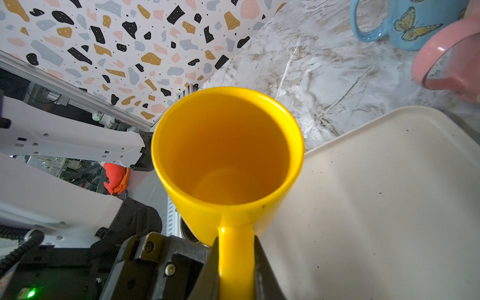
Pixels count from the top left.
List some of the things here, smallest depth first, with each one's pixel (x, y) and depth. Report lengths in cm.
1. beige tray: [388, 207], 20.5 cm
2. blue butterfly mug: [408, 24], 21.6 cm

